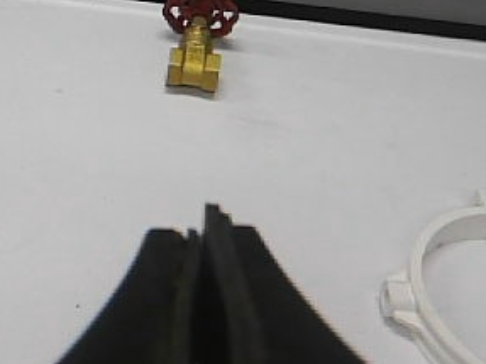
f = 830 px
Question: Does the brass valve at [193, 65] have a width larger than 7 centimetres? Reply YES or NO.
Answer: NO.

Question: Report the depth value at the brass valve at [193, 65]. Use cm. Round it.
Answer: 53 centimetres.

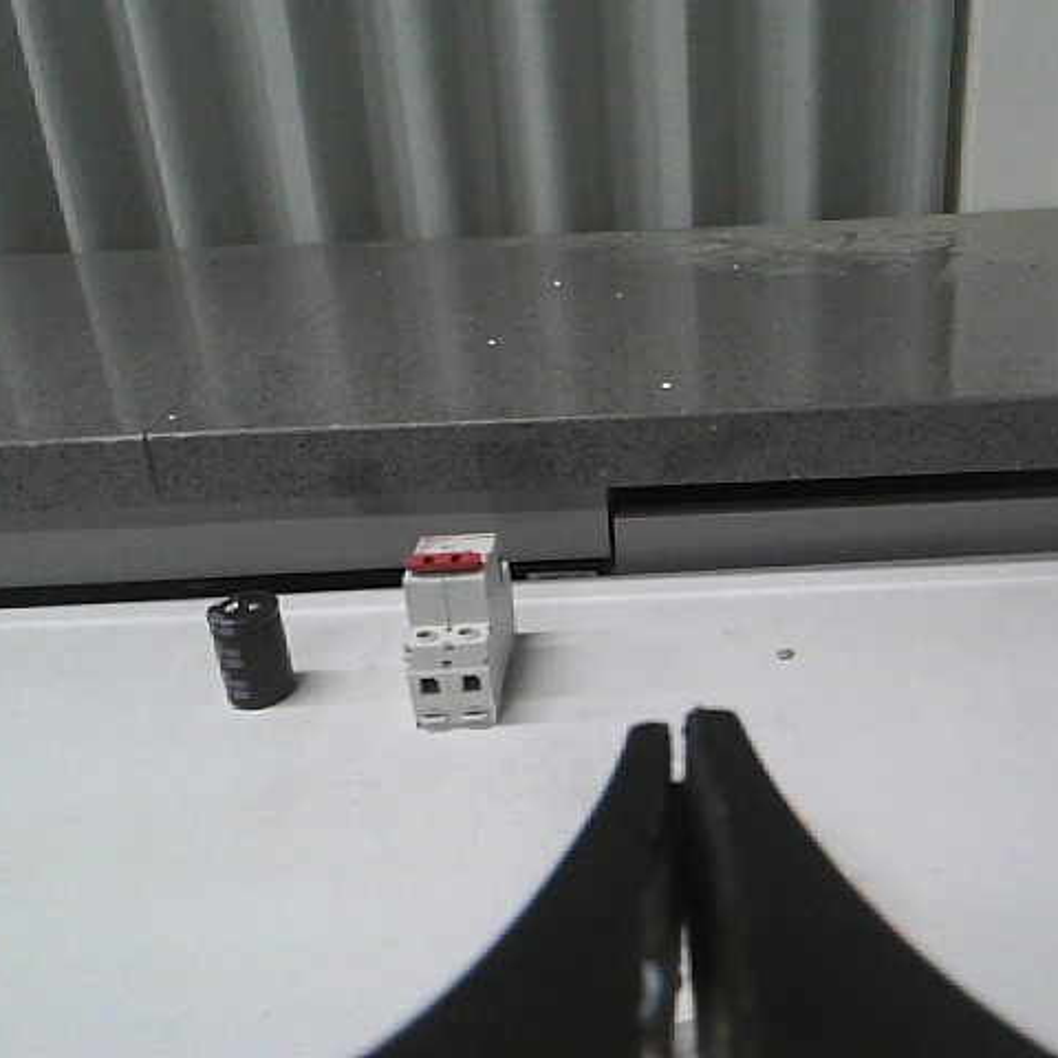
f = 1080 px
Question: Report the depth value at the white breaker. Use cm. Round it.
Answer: 46 centimetres.

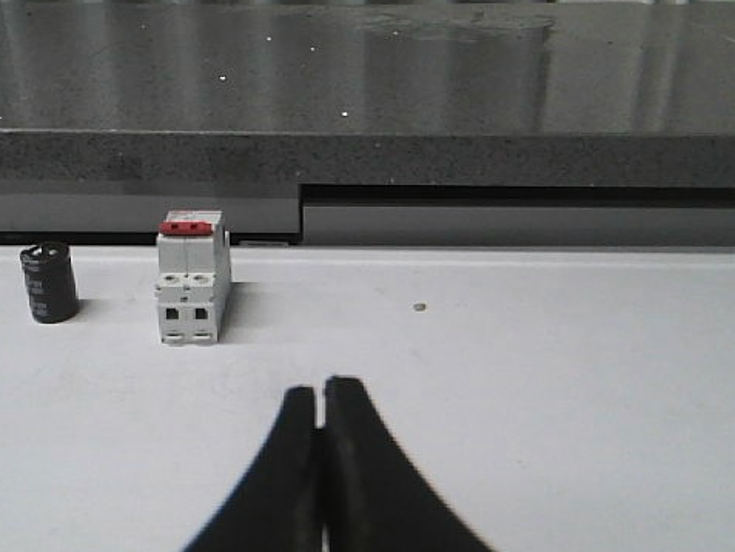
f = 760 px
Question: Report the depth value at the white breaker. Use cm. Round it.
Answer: 46 centimetres.

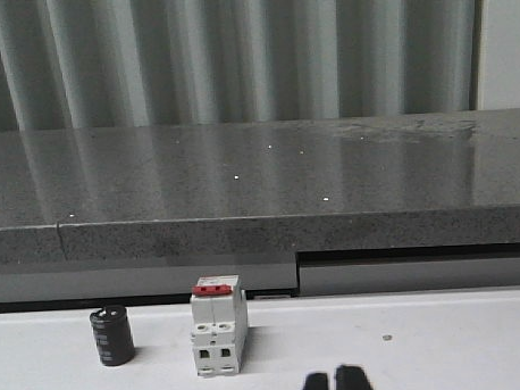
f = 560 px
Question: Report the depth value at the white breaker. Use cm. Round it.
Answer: 46 centimetres.

